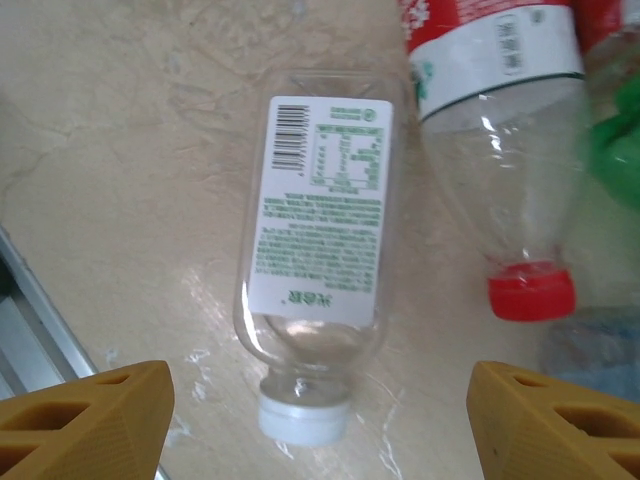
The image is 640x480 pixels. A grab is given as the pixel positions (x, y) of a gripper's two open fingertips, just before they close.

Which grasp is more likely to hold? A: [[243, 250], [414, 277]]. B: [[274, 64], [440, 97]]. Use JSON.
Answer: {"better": "A", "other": "slips"}

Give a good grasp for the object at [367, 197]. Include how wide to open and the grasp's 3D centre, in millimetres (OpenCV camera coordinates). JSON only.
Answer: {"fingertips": [[243, 254], [408, 273]], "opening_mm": 81, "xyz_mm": [3, 12, 190]}

